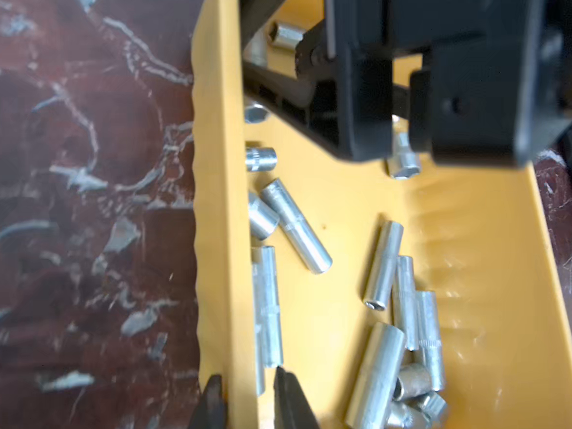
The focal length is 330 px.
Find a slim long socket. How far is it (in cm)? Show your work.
Position in the image: (376, 295)
Edges: (374, 308), (395, 222)
Size in pixels = sqrt((395 - 374)^2 + (308 - 222)^2) = 89 px
Physical size: about 4.8 cm
Depth = focal length * physical size / size in pixels = 330 * 4.8 / 89 = 17.8 cm
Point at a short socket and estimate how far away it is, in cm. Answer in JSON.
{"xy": [263, 217], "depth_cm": 15.0}
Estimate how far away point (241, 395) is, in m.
0.081
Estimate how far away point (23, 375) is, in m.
0.107
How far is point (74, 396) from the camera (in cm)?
11.2
